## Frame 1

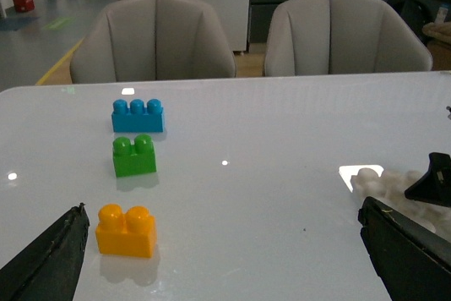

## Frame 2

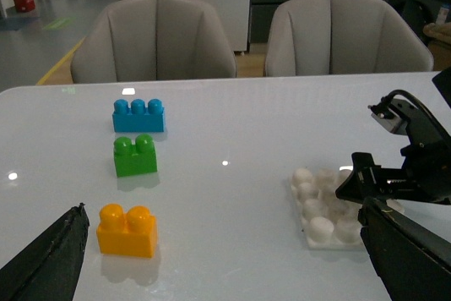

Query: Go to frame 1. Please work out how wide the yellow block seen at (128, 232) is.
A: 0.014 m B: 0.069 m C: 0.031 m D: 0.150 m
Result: B
